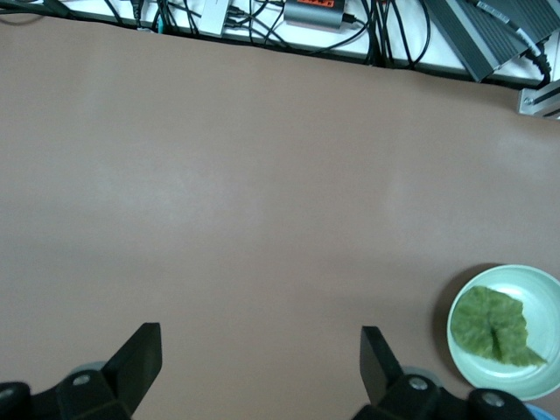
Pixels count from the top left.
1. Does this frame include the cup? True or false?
false
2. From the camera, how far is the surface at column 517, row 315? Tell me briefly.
The depth is 0.507 m.
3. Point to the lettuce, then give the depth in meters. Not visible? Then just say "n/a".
column 497, row 325, 0.507 m
